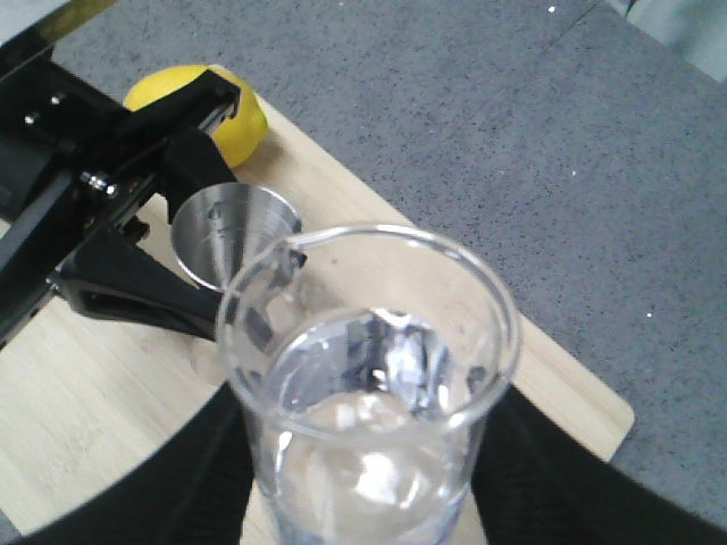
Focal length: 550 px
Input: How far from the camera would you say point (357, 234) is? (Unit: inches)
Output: That's 3.9 inches.
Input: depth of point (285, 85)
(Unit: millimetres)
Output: It's roughly 430 millimetres from the lens.
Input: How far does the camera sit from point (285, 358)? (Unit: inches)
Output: It's 3.9 inches away.
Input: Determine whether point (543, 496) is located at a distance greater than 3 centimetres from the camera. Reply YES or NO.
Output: YES.
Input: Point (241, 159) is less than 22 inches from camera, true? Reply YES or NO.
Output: YES.
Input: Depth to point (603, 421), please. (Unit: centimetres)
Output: Maybe 33.5 centimetres.
